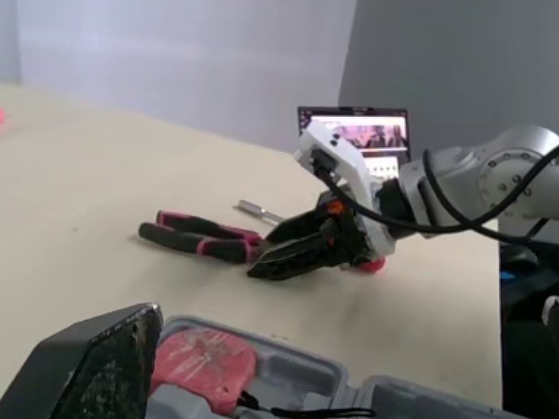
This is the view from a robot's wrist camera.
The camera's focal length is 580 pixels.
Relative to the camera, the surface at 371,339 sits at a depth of 39 cm.
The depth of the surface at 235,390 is 30 cm.
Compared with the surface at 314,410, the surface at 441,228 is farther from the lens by 12 cm.
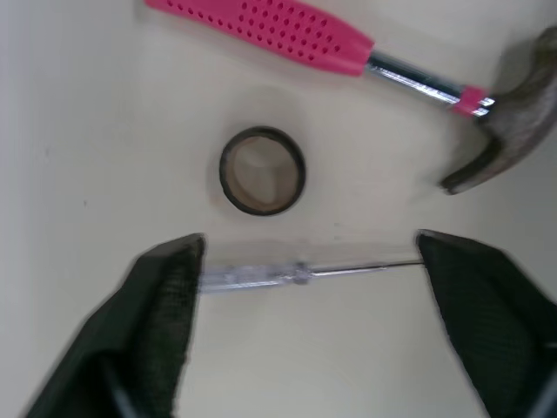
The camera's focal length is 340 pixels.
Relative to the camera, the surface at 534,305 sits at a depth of 6 cm.
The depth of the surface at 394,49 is 13 cm.
